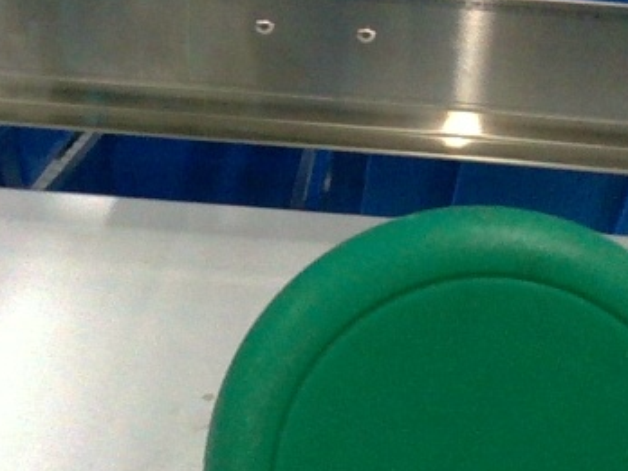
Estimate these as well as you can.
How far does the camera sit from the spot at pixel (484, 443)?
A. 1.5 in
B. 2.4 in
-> B
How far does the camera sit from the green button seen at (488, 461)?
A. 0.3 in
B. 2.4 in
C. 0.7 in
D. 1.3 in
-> B
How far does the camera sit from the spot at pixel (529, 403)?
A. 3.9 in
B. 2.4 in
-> B
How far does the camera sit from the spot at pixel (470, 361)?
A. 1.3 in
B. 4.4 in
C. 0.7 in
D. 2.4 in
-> D
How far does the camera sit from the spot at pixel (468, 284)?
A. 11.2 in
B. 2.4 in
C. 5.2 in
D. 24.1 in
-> B
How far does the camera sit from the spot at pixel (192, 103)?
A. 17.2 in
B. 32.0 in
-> A
